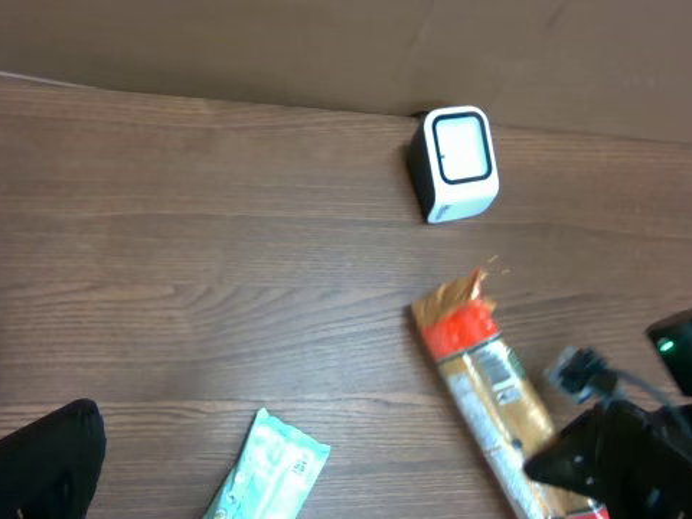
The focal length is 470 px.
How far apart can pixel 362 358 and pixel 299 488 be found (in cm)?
15.0

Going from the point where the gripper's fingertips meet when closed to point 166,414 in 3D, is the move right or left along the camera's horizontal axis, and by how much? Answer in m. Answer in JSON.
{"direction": "left", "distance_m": 0.181}

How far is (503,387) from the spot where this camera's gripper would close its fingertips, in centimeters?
42.5

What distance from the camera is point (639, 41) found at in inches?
21.84

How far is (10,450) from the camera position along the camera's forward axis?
6.7cm

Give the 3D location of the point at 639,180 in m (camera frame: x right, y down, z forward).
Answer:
(0.452, -0.121, 0.718)

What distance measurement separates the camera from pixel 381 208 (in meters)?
0.606

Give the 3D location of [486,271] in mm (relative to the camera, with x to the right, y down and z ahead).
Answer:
(182, 16, 605)

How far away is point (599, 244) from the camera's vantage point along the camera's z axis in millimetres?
659

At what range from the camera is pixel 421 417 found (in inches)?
20.59

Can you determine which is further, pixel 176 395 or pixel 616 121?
pixel 616 121

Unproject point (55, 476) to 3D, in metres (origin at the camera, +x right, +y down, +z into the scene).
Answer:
(-0.048, 0.036, 0.076)

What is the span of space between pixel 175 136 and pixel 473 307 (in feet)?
1.356

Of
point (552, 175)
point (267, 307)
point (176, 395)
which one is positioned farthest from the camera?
point (552, 175)

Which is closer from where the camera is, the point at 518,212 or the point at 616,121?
the point at 518,212

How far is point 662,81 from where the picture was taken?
623 millimetres

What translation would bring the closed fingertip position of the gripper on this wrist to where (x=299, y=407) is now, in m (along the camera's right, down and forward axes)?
(-0.049, 0.124, 0.405)

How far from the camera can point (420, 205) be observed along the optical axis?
24.37 inches

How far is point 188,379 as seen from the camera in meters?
0.487

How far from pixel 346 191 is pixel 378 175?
0.052 meters

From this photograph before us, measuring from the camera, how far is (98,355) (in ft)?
1.567

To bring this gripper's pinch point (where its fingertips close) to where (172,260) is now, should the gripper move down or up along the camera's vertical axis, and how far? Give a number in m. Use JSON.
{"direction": "up", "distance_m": 0.033}

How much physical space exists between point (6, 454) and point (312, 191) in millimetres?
540

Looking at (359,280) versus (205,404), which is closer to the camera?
(205,404)

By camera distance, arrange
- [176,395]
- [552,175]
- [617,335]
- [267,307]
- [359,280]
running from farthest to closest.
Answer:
[552,175] → [617,335] → [359,280] → [267,307] → [176,395]

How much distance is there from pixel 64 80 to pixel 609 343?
772 mm

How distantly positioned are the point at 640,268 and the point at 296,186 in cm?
49.7
